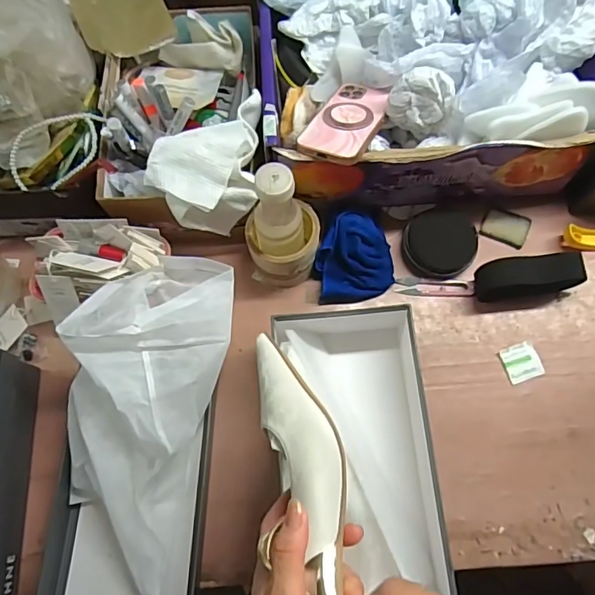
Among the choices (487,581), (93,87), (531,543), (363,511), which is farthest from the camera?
(487,581)

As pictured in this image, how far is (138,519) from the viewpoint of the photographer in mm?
518

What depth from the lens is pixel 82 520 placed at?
1.834 feet

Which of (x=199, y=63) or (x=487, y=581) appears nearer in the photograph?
(x=199, y=63)

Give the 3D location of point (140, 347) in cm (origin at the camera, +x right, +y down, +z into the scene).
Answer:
(-16.7, 5.3, 51.7)

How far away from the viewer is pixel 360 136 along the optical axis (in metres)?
0.540

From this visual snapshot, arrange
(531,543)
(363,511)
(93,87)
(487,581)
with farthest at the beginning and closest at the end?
(487,581), (93,87), (531,543), (363,511)

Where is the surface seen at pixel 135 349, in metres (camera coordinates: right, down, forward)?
(-0.173, 0.056, 0.521)

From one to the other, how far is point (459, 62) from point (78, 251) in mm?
502

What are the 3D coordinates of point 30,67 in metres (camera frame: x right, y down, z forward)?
(-0.295, -0.254, 0.538)

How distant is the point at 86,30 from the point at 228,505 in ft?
2.077

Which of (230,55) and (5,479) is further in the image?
(230,55)

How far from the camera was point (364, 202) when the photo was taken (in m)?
0.650

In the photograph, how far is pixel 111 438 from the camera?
1.731 ft

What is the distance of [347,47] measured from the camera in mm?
589

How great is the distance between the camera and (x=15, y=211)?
2.233 ft

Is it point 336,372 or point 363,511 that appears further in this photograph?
point 336,372

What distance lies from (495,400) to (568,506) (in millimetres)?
134

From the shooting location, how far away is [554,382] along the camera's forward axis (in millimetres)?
591

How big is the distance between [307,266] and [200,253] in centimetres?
15.1

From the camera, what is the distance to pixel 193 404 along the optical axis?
534 millimetres

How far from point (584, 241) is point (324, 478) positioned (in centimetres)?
50.7

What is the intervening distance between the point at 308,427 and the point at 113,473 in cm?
28.9
